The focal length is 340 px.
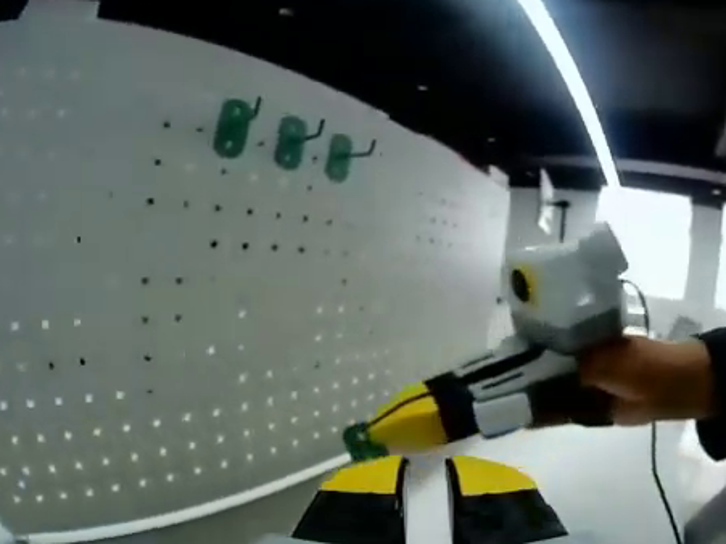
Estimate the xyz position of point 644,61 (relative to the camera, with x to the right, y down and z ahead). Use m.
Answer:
(2.202, -1.856, 1.701)

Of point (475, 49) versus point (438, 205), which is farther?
point (475, 49)

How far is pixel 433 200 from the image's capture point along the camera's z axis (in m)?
0.397

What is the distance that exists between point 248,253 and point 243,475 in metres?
0.196

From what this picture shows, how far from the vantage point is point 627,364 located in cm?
15.6

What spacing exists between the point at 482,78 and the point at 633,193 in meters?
3.020

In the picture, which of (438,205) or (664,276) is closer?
(438,205)

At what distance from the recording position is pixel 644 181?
3.598m

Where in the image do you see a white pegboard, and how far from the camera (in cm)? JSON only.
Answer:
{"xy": [190, 304], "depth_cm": 22.1}

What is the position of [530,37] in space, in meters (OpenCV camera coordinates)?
(1.230, -1.936, 2.036)

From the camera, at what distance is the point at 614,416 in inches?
6.80

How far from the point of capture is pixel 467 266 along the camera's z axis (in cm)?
47.6

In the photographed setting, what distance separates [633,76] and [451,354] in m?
3.269

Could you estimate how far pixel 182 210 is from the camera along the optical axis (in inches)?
8.20

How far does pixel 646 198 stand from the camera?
3.588 m

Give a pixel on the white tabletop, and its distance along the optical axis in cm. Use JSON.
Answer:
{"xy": [609, 482], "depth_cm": 27.2}

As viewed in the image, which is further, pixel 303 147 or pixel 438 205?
pixel 438 205

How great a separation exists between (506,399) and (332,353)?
0.627 feet

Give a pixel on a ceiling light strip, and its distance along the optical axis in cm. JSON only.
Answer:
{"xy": [544, 31], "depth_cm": 157.0}

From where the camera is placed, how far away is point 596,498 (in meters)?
0.249
